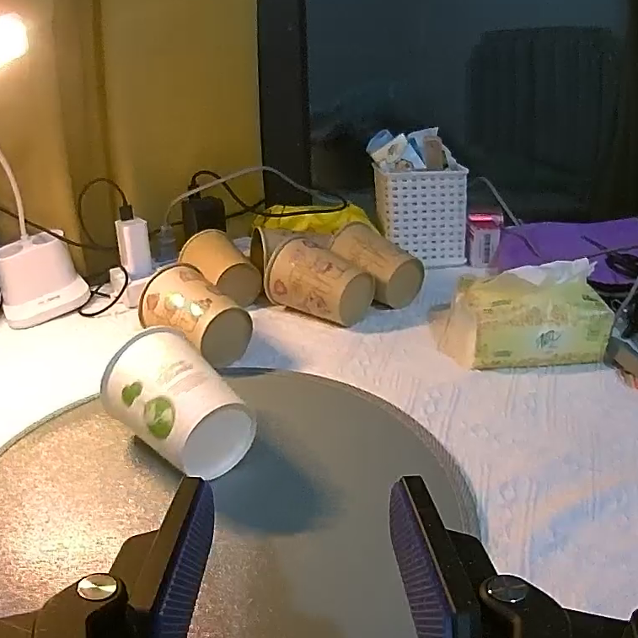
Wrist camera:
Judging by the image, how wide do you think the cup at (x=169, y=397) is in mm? about 57mm
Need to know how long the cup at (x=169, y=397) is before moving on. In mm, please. about 96mm
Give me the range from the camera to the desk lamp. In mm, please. about 541mm
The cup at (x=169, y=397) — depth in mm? about 274mm
